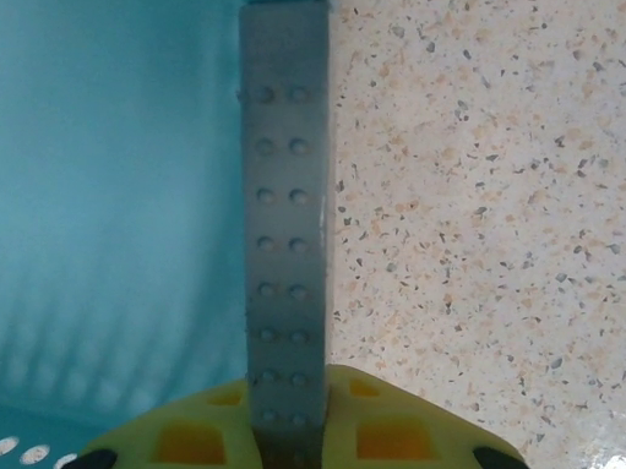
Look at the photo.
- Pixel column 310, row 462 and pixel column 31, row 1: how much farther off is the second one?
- 8.4cm
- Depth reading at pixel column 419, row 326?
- 16.8cm
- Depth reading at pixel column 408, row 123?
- 15.8cm
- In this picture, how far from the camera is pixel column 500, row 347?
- 16.3cm
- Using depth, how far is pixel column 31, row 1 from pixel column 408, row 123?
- 13.6cm
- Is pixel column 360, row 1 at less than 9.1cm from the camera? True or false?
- false
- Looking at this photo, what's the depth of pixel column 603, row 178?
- 14.9cm
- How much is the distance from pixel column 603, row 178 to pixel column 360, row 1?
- 9.3cm
